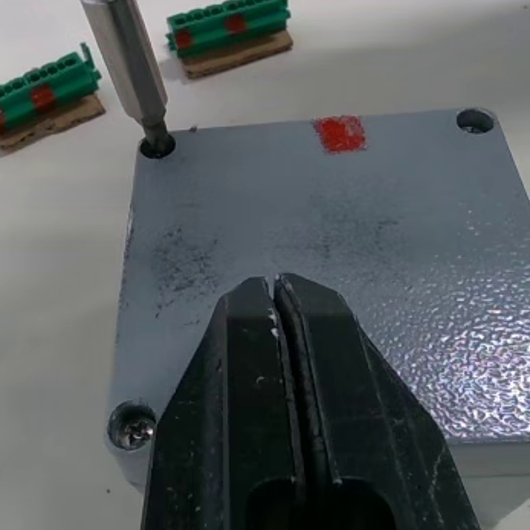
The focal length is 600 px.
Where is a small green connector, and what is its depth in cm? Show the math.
Location: (197, 31)
Endpoints: (168, 41), (287, 3)
Apparent size = √((287 - 168)² + (41 - 3)²) = 125 px
True size ≈ 4.9 cm
Distance from the camera = focal length × true size / apparent size = 600 × 4.9 / 125 = 23.5 cm
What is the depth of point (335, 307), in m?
0.077
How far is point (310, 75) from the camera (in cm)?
22.9
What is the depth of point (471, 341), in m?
0.100
